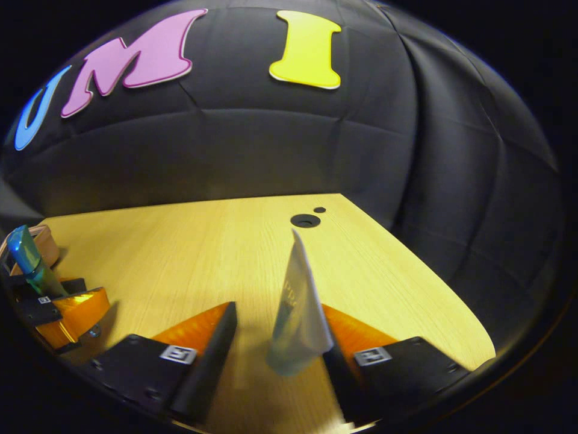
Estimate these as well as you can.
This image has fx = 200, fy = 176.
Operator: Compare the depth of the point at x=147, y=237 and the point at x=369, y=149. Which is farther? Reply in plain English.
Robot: The more distant is the point at x=369, y=149.
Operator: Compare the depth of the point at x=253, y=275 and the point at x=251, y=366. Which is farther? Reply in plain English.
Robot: The more distant is the point at x=253, y=275.
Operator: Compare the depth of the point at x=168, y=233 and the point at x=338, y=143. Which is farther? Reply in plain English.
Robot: The more distant is the point at x=338, y=143.
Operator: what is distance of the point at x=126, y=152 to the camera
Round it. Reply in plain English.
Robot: 29 centimetres or so.
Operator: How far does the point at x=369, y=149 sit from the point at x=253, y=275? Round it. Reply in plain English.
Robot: 44 centimetres or so.
